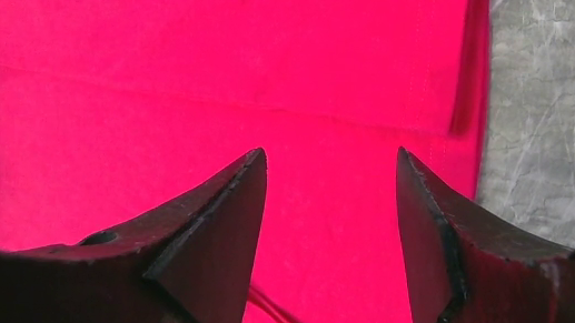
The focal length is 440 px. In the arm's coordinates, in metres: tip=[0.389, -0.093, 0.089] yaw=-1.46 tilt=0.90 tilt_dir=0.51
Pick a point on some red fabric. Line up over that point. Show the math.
Red fabric: pixel (131, 80)
Spot straight below the gripper: (400, 134)
Gap right in the picture ~ -0.185 m
Gap up in the picture ~ 0.026 m
Picture right, in the arm's axes = (cos(yaw), sin(yaw)) = (cos(-1.46), sin(-1.46)) = (0.111, -0.994)
Picture up, in the arm's axes = (-sin(yaw), cos(yaw)) = (0.994, 0.111)
Move = gap right * picture right + gap up * picture up = -0.185 * (0.111, -0.994) + 0.026 * (0.994, 0.111) = (0.005, 0.187) m
New position = tip + move = (0.389, -0.093) + (0.005, 0.187) = (0.394, 0.094) m
Length of the move = sqrt(0.005**2 + 0.187**2) = 0.187 m
Lined up already (within 0.02 m)? 0.187 >= 0.02, so no
